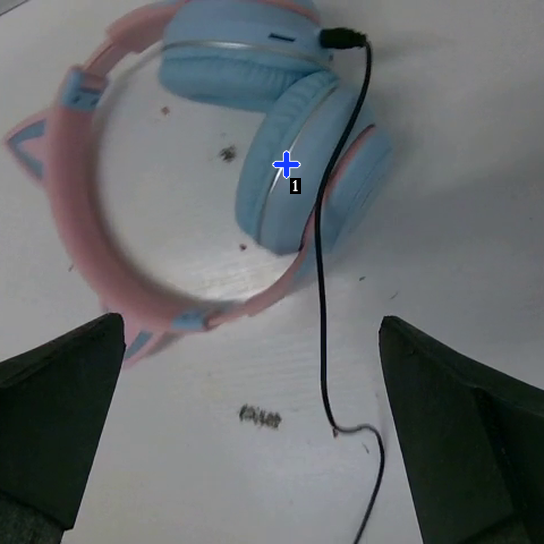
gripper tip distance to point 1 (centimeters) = 7.2
